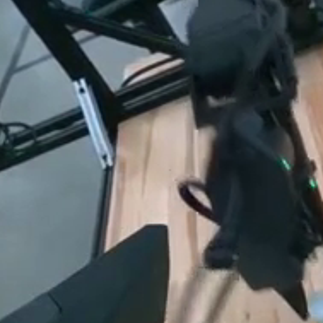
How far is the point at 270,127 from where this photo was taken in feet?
1.267

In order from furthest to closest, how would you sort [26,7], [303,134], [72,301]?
1. [26,7]
2. [303,134]
3. [72,301]

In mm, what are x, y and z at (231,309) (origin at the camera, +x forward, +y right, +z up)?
(617, 81, -168)

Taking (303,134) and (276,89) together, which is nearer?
(276,89)

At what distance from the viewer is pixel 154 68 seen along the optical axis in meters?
1.083

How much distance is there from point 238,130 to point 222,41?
9.0cm

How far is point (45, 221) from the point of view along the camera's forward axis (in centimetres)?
246.1

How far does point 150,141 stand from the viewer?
3.043 ft

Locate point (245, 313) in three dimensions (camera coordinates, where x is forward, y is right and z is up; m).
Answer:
(0.604, 0.094, -0.169)

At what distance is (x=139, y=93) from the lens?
103.8cm

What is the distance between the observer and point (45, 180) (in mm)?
2692

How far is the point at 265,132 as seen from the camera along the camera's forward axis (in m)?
0.377

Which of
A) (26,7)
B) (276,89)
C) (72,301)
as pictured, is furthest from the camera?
(26,7)

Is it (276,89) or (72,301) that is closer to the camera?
(72,301)

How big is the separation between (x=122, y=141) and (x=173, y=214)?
24.0 cm

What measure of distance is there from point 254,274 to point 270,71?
0.507 feet

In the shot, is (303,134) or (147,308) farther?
(303,134)

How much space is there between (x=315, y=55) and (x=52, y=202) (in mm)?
1858

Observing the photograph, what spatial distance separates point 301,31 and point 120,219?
16.77 inches

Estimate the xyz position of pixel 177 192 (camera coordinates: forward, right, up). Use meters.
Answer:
(0.804, 0.025, -0.045)

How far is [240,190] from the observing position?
1.223 ft

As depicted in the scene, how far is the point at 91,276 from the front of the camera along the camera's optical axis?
83mm

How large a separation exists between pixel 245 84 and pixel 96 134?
570 mm
